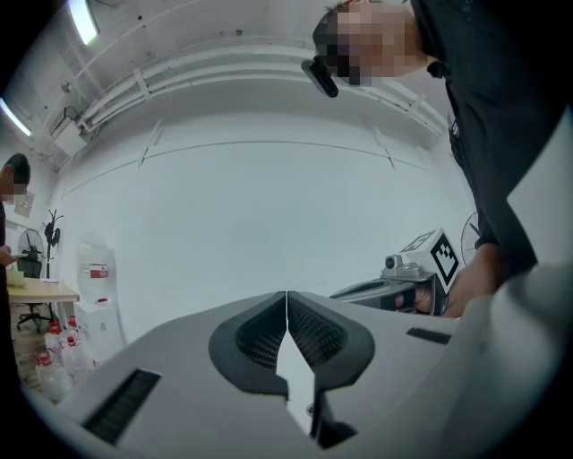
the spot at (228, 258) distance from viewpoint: 73.1 centimetres
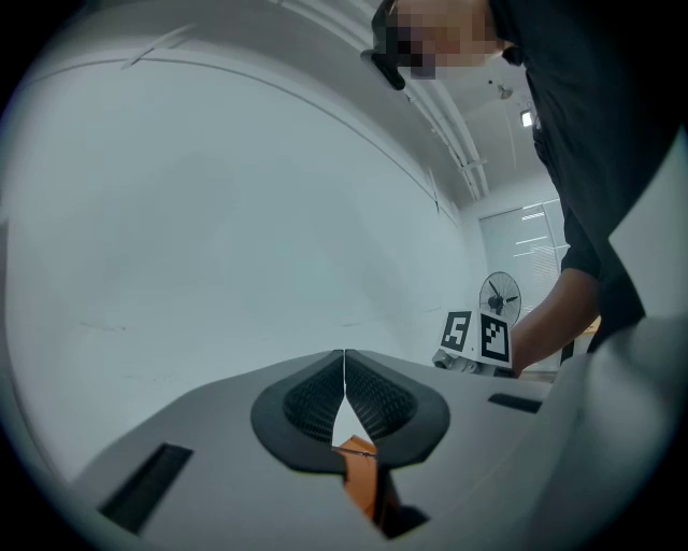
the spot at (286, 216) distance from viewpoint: 49.6 centimetres
